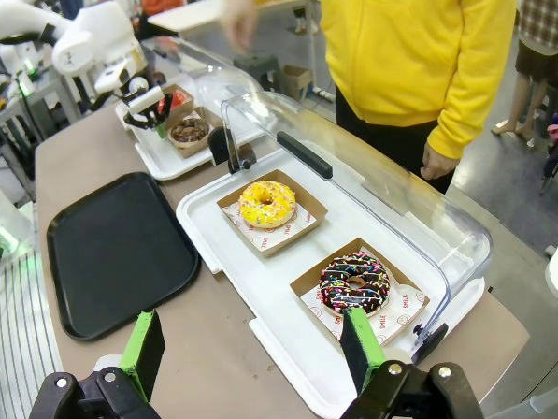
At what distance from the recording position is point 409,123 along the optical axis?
0.64 m

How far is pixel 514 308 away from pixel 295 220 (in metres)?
1.09

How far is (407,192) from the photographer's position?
355 millimetres

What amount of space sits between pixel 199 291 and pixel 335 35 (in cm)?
53.2

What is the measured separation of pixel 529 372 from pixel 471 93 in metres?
1.05

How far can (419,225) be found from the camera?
0.32 metres

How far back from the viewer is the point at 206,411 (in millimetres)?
365

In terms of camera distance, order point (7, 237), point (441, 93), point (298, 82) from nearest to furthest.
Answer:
point (441, 93) < point (7, 237) < point (298, 82)

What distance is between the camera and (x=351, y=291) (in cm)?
41.7

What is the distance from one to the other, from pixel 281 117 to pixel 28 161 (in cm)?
200.6

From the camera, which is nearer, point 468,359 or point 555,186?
point 468,359

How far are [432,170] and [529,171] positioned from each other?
146.8 cm

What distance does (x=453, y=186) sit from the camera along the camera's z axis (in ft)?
5.01

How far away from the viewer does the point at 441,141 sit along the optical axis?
551 mm

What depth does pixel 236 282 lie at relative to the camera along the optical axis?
0.48 meters

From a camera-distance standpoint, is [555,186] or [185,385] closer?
[185,385]

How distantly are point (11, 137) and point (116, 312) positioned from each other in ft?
6.23

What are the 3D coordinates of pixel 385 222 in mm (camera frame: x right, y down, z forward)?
(103, 12, 318)

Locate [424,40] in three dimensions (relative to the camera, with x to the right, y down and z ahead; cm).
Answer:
(24.0, -27.6, 47.2)

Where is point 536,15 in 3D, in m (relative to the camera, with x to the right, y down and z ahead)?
(1.303, -0.978, 1.136)

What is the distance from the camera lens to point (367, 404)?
0.08 metres

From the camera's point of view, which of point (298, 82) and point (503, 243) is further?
point (298, 82)

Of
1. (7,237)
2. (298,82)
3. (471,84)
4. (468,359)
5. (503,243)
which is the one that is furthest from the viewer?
(298,82)
